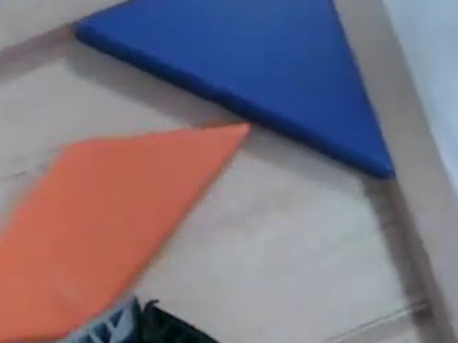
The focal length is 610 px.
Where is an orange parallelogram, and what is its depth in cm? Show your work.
Pixel: (76, 233)
Endpoints: (26, 193), (131, 284)
Span in pixels = √((131 - 26)² + (284 - 193)²) = 139 px
True span ≈ 2.7 cm
Distance = focal length · true span / span in pixels = 610 · 2.7 / 139 = 11.8 cm
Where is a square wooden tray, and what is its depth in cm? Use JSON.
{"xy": [423, 241], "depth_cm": 12.3}
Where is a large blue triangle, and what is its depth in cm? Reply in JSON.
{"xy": [252, 36], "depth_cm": 11.5}
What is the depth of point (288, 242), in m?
0.123
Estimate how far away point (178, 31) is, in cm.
11.5
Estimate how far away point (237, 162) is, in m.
0.123
